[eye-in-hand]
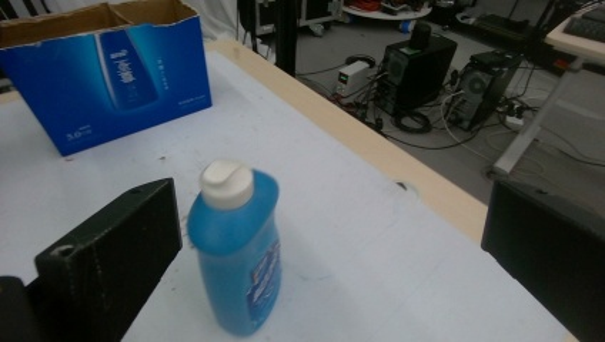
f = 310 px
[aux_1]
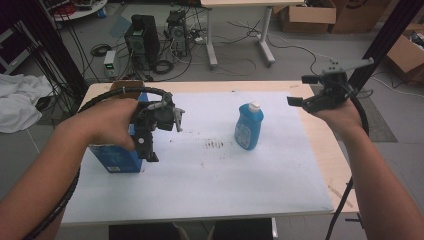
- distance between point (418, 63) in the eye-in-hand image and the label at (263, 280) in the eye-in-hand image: 158 cm
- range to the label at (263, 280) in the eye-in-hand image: 26 cm
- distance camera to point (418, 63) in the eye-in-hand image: 156 cm
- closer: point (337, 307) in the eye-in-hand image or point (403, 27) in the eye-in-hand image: point (337, 307) in the eye-in-hand image
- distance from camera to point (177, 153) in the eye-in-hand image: 48 cm
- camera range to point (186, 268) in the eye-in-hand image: 35 cm
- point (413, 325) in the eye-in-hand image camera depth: 31 cm
